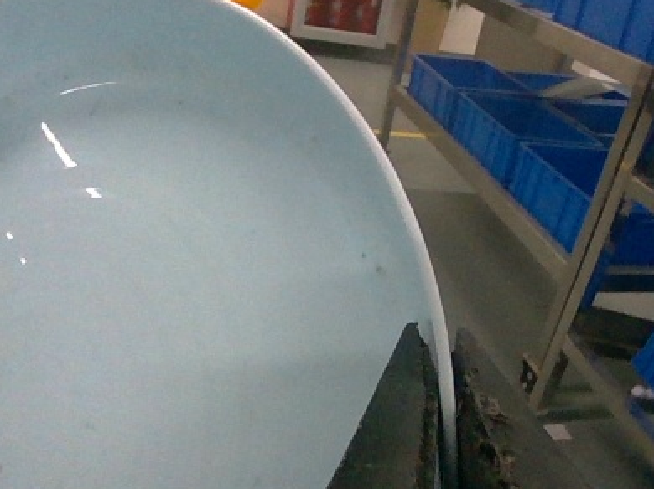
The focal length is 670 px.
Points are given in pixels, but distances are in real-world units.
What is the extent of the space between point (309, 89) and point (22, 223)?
0.256ft

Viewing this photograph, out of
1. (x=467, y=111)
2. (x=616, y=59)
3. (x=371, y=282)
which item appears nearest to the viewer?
(x=371, y=282)

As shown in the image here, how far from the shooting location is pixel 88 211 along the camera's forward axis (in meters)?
0.146

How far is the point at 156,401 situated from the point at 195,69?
64 mm

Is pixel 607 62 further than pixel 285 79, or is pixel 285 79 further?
pixel 607 62

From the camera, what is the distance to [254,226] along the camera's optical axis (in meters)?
0.128

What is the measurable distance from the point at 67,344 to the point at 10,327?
0.60 inches

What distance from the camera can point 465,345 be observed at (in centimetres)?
8.8

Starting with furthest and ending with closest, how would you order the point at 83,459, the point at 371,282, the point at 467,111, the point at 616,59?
1. the point at 467,111
2. the point at 616,59
3. the point at 83,459
4. the point at 371,282

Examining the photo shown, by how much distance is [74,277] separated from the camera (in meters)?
0.143

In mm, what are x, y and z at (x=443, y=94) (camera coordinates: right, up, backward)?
(422, 545, -2391)

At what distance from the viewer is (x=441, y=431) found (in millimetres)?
87

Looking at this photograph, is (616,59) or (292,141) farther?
(616,59)

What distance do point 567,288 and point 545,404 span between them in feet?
1.004

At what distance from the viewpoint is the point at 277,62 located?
11.4cm

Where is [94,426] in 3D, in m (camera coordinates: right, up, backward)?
(-0.043, -0.034, -0.131)

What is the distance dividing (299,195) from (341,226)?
0.011 metres

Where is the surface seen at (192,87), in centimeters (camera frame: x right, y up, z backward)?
(-2.7, 3.2, -13.5)

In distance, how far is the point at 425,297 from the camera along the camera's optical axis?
9.3cm

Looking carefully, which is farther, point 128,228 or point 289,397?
point 128,228

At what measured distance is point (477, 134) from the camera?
2139mm

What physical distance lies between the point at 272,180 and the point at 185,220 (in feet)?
0.071

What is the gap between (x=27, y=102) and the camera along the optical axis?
0.150 meters
